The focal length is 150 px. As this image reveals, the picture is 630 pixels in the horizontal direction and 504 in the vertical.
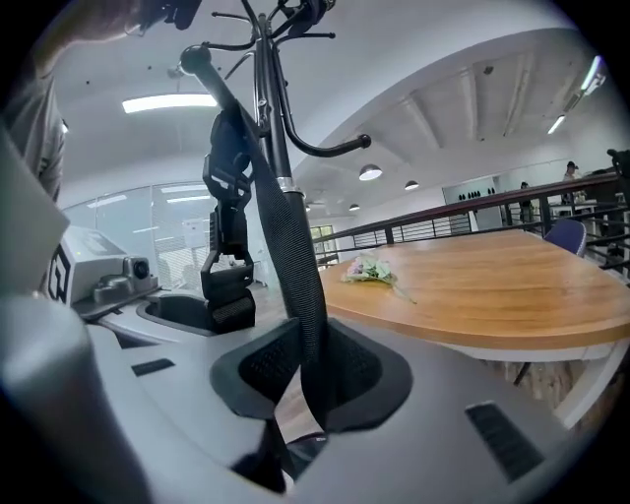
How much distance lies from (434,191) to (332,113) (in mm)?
5245

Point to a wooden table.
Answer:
(492, 284)

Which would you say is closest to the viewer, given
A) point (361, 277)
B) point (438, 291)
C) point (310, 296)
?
point (310, 296)

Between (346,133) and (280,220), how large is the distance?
1.994 meters

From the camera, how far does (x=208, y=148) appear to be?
7.349 ft

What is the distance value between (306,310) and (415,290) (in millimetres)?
299

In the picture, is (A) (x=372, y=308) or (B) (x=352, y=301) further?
(B) (x=352, y=301)

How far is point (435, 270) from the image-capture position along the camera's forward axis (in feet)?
1.202

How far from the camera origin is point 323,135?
5.138ft

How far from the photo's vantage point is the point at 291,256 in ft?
0.343

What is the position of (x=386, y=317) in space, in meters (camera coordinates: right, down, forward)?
(0.120, 0.116, 0.225)

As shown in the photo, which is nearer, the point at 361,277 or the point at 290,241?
the point at 290,241

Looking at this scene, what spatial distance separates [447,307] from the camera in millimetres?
190

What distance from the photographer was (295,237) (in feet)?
0.346

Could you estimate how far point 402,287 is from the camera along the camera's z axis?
1.062 feet

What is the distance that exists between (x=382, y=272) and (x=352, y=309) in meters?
0.153

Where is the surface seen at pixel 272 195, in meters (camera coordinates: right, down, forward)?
(-0.032, -0.040, 0.106)

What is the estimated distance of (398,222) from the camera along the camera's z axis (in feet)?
3.883
